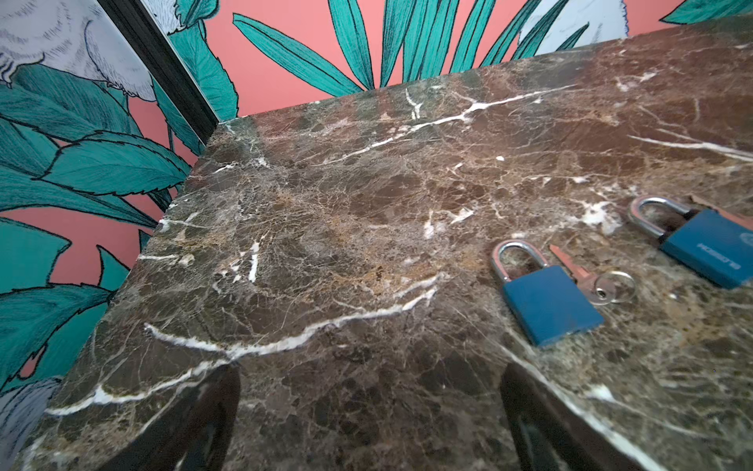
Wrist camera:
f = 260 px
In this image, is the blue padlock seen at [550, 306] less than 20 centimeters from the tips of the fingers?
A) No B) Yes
B
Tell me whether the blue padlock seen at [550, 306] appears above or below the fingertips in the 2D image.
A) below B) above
B
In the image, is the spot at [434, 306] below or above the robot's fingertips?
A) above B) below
A
